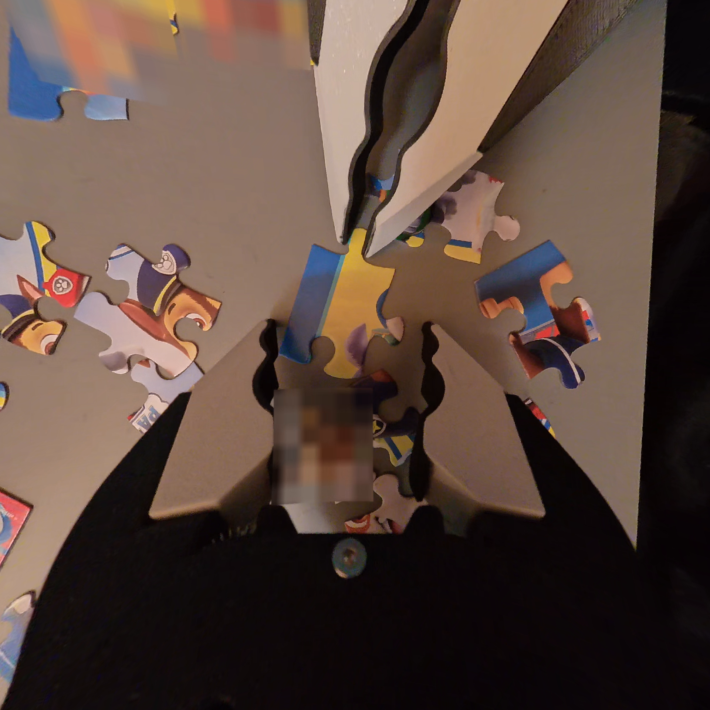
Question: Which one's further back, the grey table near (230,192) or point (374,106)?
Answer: the grey table near (230,192)

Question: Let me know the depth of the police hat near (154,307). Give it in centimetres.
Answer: approx. 14.9 centimetres

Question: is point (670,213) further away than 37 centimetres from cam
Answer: no

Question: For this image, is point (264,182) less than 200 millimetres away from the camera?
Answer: yes

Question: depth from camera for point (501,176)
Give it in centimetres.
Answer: approx. 15.4 centimetres

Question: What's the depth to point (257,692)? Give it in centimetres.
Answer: approx. 3.8 centimetres

